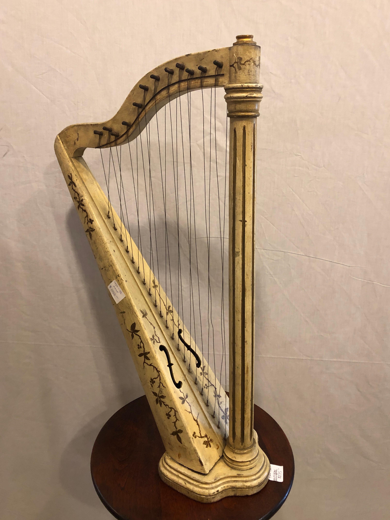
depth of the curved harp neck (inches) = 36.1
nearer of the surface at 327,317 and the harp pillar = harp pillar
the curved harp neck at 151,100 ↔ the harp pillar at 242,253 distance (inches) = 11.2
the surface at 310,175 depth value (inches) = 47.8
the surface at 159,80 → the surface at 366,234 length (inches) = 23.1
depth at the surface at 366,234 (inches) = 48.9
measured depth of the surface at 159,80 (inches) = 35.1
the surface at 310,175 ↔ the surface at 327,317 distance (inches) = 12.7
